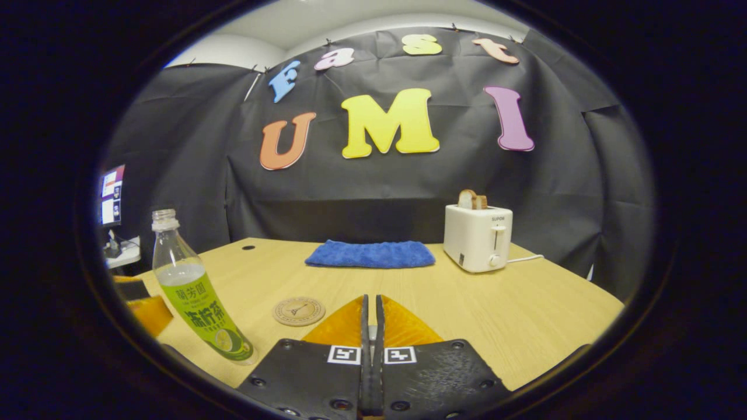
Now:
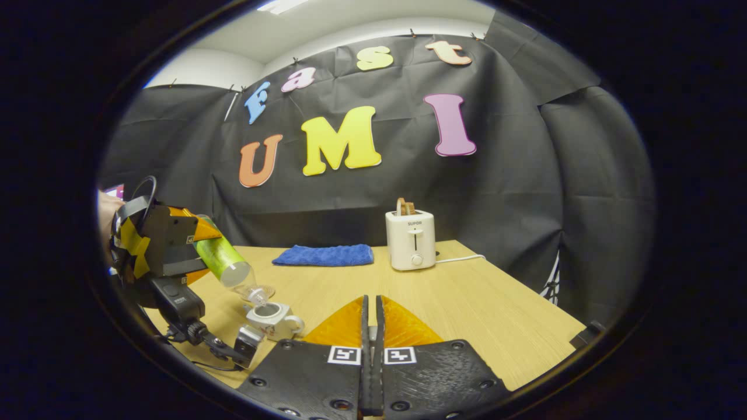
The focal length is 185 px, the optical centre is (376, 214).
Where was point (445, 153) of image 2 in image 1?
[507, 146]
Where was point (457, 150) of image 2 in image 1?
[518, 145]
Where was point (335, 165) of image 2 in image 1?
[383, 149]
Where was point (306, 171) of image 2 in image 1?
[346, 153]
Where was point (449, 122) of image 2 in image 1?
[509, 115]
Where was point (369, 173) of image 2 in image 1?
[424, 160]
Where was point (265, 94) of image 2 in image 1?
[295, 72]
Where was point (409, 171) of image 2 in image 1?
[471, 161]
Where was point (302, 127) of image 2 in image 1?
[342, 105]
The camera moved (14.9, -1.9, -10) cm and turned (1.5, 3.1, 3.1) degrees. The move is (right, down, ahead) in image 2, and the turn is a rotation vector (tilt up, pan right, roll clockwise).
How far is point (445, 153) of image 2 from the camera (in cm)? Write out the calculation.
In image 1: (507, 146)
Lens distortion: too large to triangulate
Depth ≈ 58.8 cm
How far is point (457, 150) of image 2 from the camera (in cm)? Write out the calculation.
In image 1: (518, 145)
Lens distortion: too large to triangulate
Depth ≈ 56.9 cm
